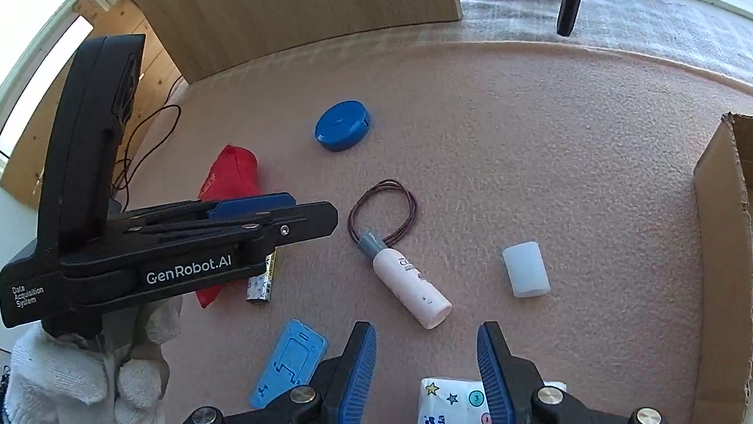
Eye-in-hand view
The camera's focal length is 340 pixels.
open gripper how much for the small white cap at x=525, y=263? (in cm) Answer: 2.1 cm
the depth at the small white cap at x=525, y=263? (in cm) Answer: 18.3 cm
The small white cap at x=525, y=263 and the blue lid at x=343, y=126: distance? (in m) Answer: 0.185 m
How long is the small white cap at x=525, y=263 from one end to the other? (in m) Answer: 0.031 m
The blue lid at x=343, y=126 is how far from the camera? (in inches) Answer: 10.4 in
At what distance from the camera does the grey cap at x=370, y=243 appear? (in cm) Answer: 21.1 cm
